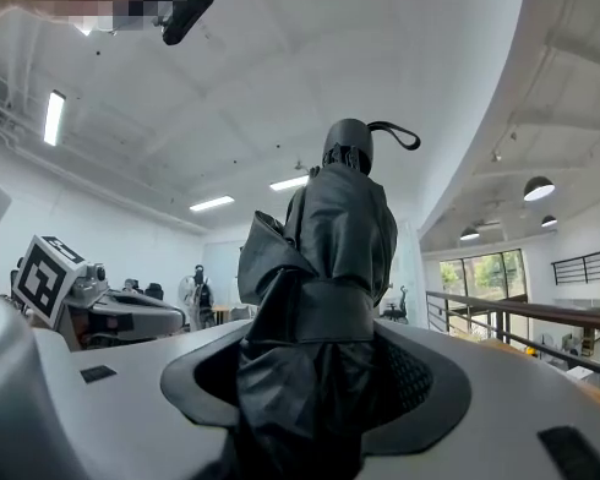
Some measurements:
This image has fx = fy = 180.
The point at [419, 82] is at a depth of 142.4 cm.
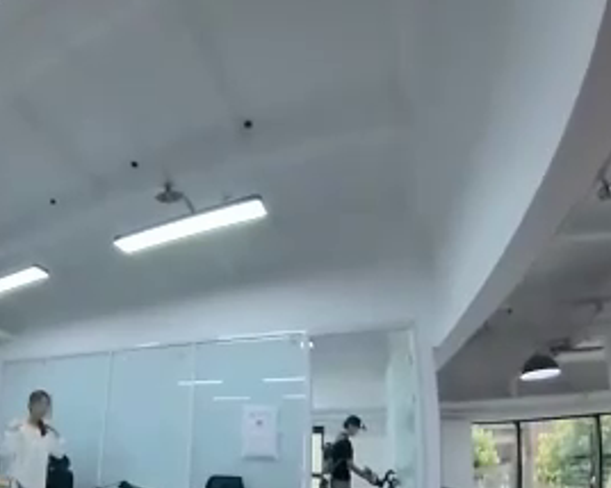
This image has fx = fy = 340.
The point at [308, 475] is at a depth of 248.5 cm.
